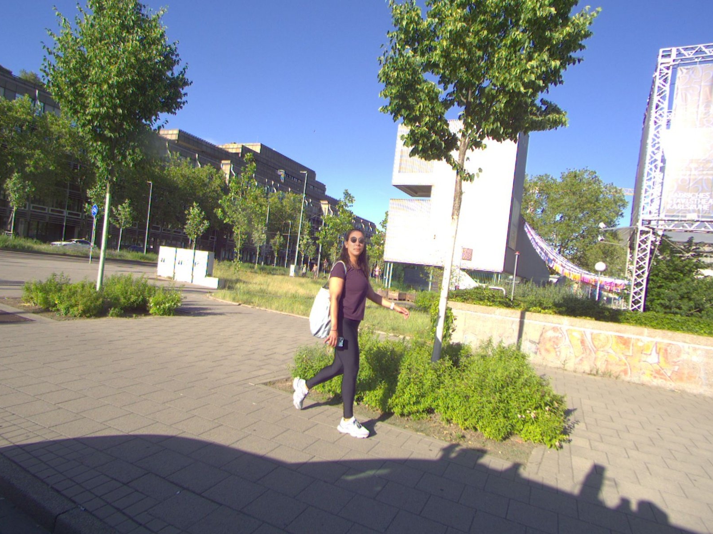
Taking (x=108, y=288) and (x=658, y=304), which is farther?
(x=658, y=304)

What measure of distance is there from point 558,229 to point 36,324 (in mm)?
70466

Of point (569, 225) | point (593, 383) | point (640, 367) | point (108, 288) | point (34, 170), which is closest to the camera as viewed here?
point (593, 383)

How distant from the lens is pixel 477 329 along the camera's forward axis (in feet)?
29.2

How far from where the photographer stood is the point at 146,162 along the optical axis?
9165 mm

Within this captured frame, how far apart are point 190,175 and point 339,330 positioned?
74.0 m

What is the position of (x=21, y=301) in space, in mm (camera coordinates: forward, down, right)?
(8685, 685, -6761)

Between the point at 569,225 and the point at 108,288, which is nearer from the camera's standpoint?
the point at 108,288

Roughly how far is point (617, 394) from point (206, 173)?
7991 cm

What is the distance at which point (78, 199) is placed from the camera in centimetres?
6602

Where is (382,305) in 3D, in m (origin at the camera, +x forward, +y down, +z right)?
(4.18, 0.36, 0.24)

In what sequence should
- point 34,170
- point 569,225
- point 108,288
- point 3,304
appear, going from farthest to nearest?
point 569,225, point 34,170, point 108,288, point 3,304

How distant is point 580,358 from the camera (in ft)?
26.3

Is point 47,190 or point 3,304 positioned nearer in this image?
point 3,304

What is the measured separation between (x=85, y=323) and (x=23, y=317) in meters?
0.99

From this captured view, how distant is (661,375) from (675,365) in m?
0.26

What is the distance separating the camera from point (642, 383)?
7546mm

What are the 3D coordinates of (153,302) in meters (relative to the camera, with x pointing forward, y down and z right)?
(8.46, 0.67, -3.96)

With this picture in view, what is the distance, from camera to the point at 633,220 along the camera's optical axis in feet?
51.9

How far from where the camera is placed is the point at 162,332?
7105 millimetres

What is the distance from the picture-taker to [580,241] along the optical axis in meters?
65.8

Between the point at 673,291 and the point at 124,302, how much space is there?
1556 centimetres

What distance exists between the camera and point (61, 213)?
6497cm
